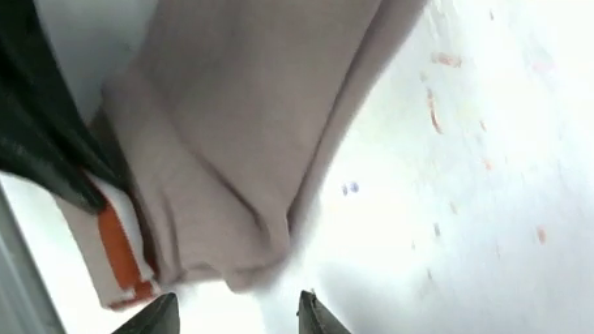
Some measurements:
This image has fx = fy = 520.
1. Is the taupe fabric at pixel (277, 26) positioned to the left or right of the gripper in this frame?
right
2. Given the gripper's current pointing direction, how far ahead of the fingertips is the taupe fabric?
roughly 3.6 in
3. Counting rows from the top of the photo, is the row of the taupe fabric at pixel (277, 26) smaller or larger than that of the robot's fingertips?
smaller
